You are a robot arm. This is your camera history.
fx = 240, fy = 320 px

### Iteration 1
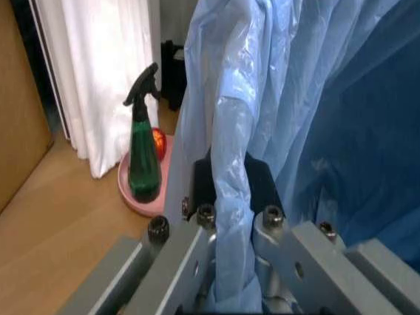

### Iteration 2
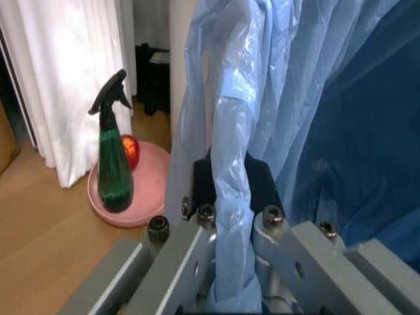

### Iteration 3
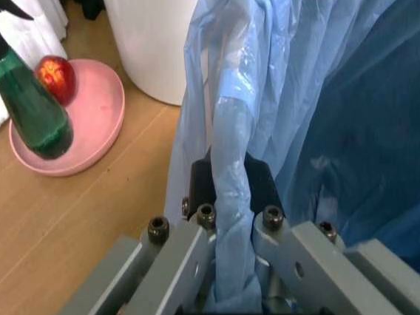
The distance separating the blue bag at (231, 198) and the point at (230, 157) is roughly 1.1cm.
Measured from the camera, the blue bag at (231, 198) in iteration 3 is 9.1cm away.
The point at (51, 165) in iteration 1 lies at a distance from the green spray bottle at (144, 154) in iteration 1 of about 29.2cm.
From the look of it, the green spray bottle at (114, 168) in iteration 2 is 50.9cm from the camera.
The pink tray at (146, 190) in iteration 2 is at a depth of 59.3cm.
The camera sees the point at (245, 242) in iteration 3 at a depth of 9.0cm.
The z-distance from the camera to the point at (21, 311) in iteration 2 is 41.5cm.
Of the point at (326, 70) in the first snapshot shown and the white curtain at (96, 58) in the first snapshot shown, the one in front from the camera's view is the point at (326, 70) in the first snapshot shown.
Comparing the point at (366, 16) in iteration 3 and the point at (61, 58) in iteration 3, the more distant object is the point at (61, 58) in iteration 3.
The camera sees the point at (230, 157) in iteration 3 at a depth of 9.1cm.
